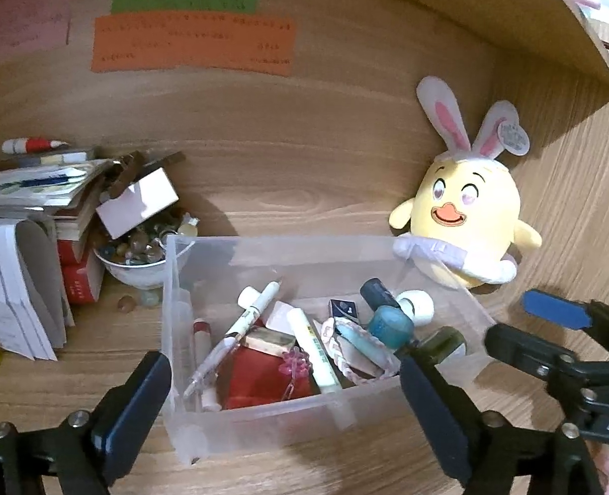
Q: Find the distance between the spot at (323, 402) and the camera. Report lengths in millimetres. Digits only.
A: 146
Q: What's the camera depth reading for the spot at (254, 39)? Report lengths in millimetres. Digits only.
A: 263
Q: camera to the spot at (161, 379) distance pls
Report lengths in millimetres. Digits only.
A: 93
